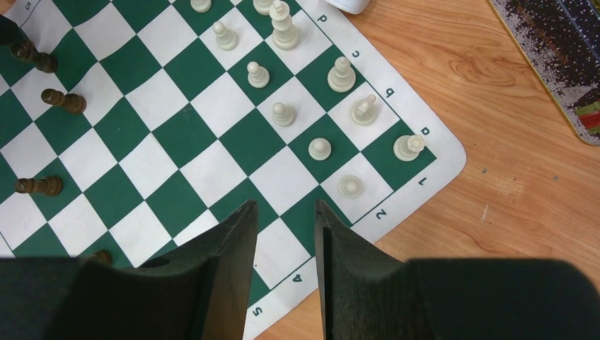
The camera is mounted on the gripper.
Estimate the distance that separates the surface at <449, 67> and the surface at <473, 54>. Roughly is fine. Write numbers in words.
two centimetres
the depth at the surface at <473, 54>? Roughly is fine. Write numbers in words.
twenty-two centimetres
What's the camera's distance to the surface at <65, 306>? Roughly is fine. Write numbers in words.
three centimetres
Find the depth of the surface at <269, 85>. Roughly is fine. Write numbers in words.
twenty-three centimetres
